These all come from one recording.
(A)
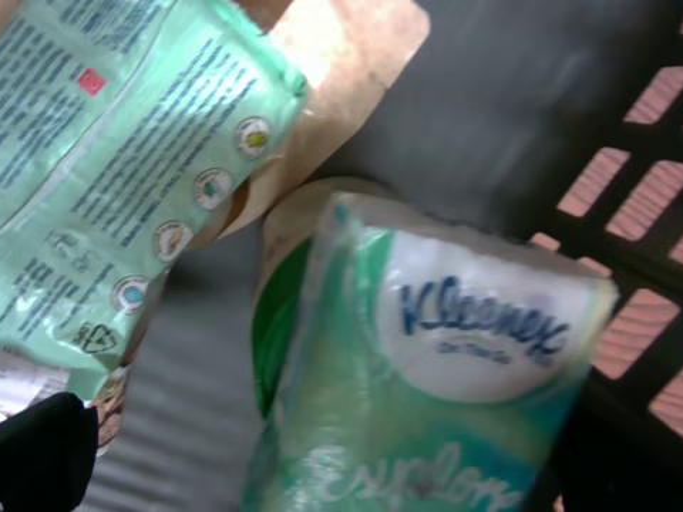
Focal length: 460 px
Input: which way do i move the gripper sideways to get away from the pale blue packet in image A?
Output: right
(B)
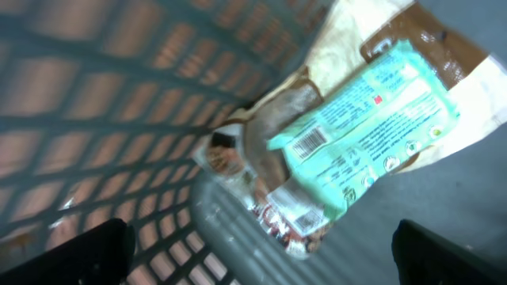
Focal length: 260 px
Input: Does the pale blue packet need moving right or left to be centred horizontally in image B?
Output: left
